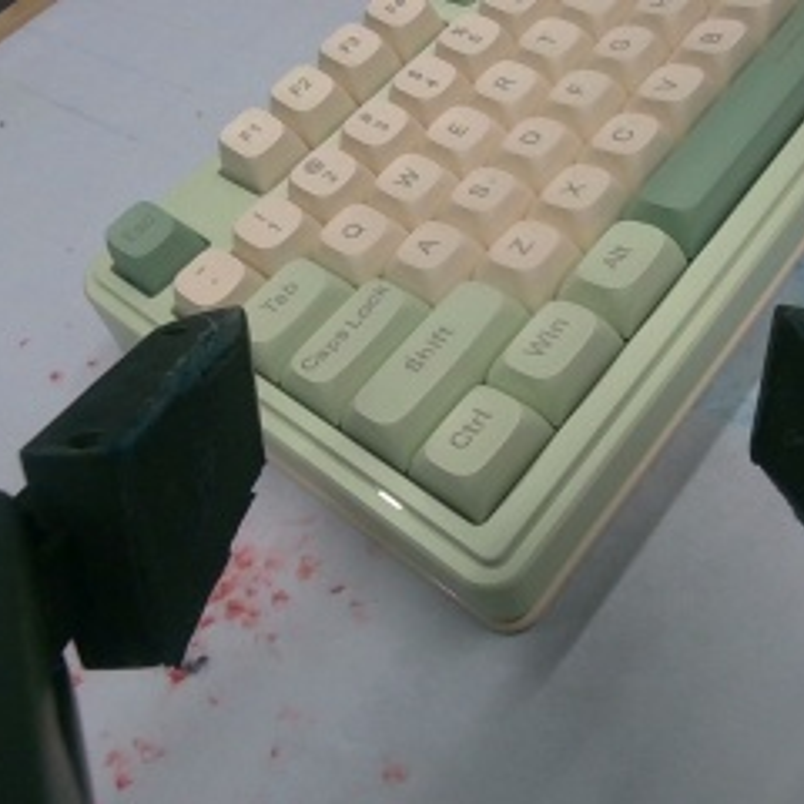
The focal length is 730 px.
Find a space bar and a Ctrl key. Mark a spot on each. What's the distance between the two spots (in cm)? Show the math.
Space bar: pixel (748, 125), depth ≈ 15.7 cm
Ctrl key: pixel (484, 453), depth ≈ 12.8 cm
Offset across the image ≈ 9.0 cm
Depth offset = 15.7 - 12.8 = 2.9 cm
Straight-line distance = sqrt(offset across the image^2 + depth offset^2) = sqrt(9.0^2 + 2.9^2) = 9.5 cm
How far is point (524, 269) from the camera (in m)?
0.147
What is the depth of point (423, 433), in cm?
13.7
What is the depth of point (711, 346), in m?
0.147
